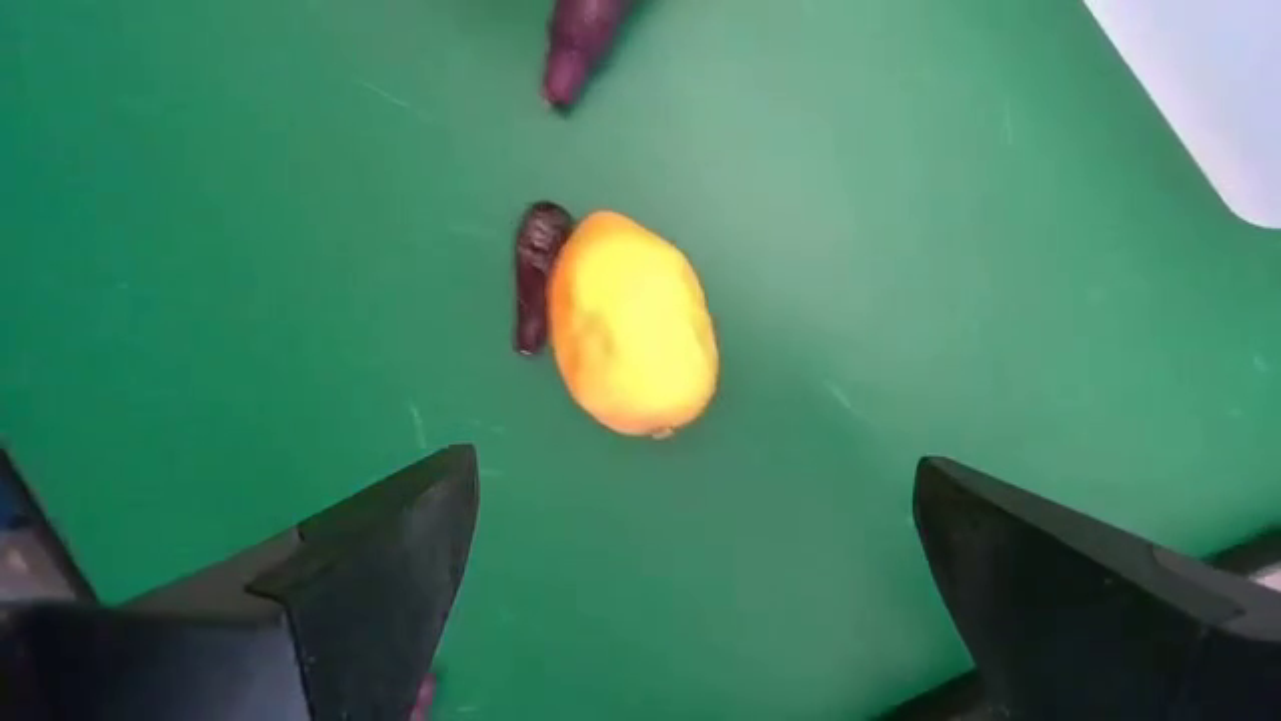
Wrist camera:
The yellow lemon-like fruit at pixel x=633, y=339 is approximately 0.052 meters in width.
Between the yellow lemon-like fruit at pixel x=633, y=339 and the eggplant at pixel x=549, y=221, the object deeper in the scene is the eggplant.
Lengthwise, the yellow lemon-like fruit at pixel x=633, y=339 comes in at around 0.078 meters.
